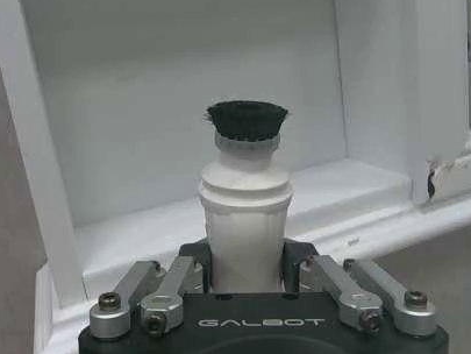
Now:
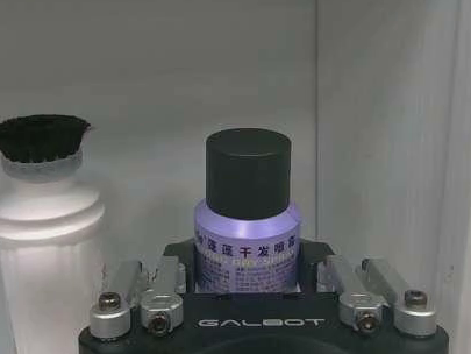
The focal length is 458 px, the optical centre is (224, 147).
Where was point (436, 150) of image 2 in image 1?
[389, 8]
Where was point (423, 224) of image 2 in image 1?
[388, 50]
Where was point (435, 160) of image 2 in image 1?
[389, 13]
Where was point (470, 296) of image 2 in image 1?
[413, 77]
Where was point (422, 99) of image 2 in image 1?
out of view
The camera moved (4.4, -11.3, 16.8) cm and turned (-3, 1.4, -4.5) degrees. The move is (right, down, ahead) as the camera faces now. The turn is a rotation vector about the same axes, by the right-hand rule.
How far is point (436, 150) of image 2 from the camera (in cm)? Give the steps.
In image 1: (389, 8)
Lens distortion: small
Corrected for the turn = (389, 8) rotated by (3, -1.4, 4.5) degrees = (390, -4)
Disparity in y = -4 − 150 = -154 px
Pixels from centre = -4 − 147 = -151 px
Depth = (focal length × move down − pixels from centre × move ahead) / disparity = (458 × (-11.3) − (-151) × 16.8) / (-154) = (-5175.4 − (-2536.8)) / (-154) = -2638.6 / (-154) = 17.1 cm
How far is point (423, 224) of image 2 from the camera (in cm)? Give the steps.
In image 1: (388, 50)
Lens distortion: small
Corrected for the turn = (388, 50) rotated by (3, -1.4, 4.5) degrees = (385, 38)
Disparity in y = 38 − 224 = -186 px
Pixels from centre = 38 − 147 = -109 px
Depth = (focal length × move down − pixels from centre × move ahead) / disparity = (458 × (-11.3) − (-109) × 16.8) / (-186) = (-5175.4 − (-1831.2)) / (-186) = -3344.2 / (-186) = 18.0 cm
